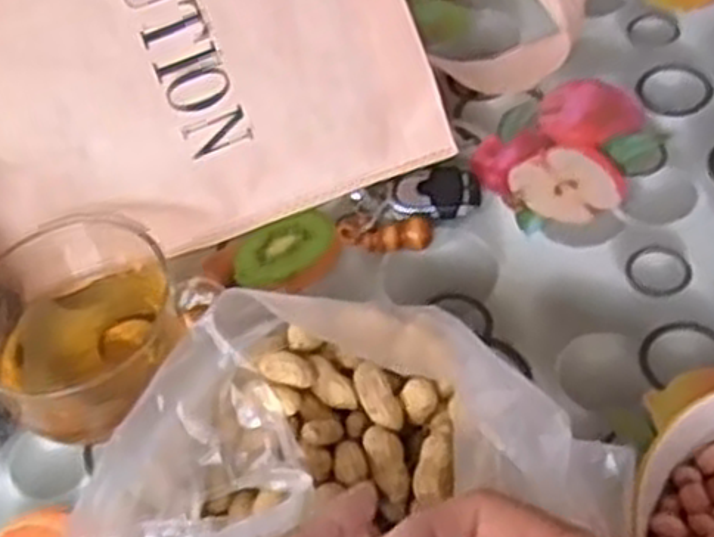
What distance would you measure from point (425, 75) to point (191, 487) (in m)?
0.256

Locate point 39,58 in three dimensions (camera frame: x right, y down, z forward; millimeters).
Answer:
(-167, -111, 558)

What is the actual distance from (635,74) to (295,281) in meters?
0.242

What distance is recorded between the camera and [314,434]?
0.480 m

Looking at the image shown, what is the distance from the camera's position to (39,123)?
1.820 feet

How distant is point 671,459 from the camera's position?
1.496ft

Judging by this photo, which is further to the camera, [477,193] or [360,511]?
[477,193]

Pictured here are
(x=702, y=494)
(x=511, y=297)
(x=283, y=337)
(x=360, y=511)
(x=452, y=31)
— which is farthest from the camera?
(x=452, y=31)

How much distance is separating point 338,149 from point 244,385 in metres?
0.162

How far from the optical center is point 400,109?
23.20 inches

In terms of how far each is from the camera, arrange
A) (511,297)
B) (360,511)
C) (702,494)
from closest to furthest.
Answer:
(360,511), (702,494), (511,297)

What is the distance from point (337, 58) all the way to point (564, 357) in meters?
0.196

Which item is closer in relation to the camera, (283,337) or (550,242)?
(283,337)

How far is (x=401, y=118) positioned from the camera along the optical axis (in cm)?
59.0

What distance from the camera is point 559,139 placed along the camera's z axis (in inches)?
24.96

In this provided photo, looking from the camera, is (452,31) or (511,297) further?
(452,31)

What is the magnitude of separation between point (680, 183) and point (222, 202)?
24.9 cm

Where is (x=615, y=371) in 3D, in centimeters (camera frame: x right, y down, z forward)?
(12.3, 4.8, 53.2)

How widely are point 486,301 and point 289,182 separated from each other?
0.122 meters

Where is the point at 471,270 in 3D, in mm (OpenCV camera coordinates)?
(61, 1, 587)

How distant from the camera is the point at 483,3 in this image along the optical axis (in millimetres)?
709

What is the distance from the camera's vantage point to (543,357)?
1.814ft

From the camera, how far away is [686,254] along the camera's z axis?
57.2 centimetres
